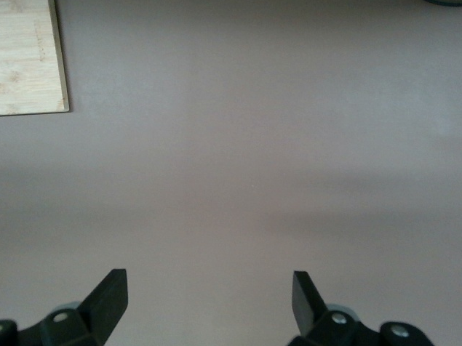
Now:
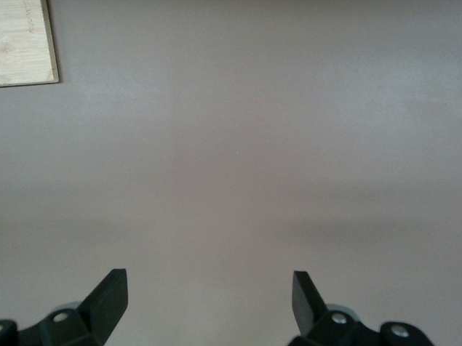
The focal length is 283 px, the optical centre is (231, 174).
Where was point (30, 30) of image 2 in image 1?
[41, 59]
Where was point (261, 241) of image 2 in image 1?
[274, 275]
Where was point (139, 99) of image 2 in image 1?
[151, 130]
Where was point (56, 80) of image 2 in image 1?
[66, 109]
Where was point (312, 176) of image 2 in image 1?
[329, 211]
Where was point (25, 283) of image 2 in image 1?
[30, 313]
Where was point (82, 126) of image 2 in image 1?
[92, 156]
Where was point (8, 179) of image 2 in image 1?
[15, 209]
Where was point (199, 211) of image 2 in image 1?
[212, 244]
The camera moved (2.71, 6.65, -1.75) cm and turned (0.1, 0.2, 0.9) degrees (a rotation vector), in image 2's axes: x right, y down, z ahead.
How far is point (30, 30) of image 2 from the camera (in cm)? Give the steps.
In image 1: (41, 59)
Lens distortion: small
Corrected for the turn = (41, 59) rotated by (-0.1, -0.2, -0.9) degrees = (38, 62)
Disparity in y = 62 - 30 = 32 px
Pixels from centre = 62 - 174 = -112 px
Depth = (focal length * move down - pixels from centre * move ahead) / disparity = (283 * 6.65 - (-112) * (-1.75)) / 32 = (1881.95 - 196) / 32 = 1685.95 / 32 = 52.7 cm
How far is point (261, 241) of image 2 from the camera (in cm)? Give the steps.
In image 1: (274, 275)
Lens distortion: small
Corrected for the turn = (274, 275) rotated by (-0.1, -0.2, -0.9) degrees = (275, 275)
Disparity in y = 275 - 241 = 34 px
Pixels from centre = 275 - 174 = 101 px
Depth = (focal length * move down - pixels from centre * move ahead) / disparity = (283 * 6.65 - 101 * (-1.75)) / 34 = (1881.95 - (-176.75)) / 34 = 2058.7 / 34 = 60.5 cm
